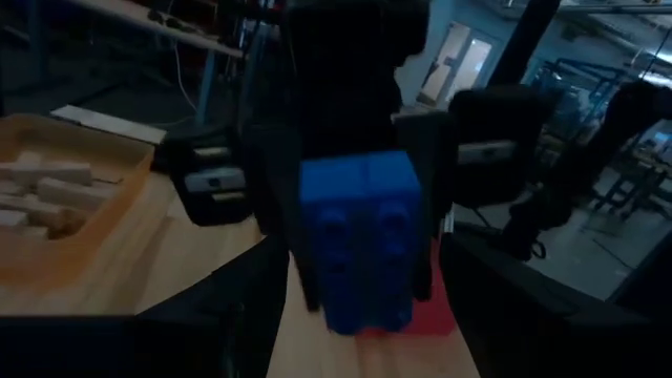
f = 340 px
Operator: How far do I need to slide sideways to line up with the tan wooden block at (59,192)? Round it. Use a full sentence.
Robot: The off-center distance of the tan wooden block at (59,192) from the gripper centerline is 0.34 m to the left.
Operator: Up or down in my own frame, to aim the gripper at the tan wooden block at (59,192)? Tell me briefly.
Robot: Move the gripper down.
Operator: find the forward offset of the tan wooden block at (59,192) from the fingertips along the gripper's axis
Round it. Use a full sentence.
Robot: The axial distance from the jaws to the tan wooden block at (59,192) is 0.27 m.
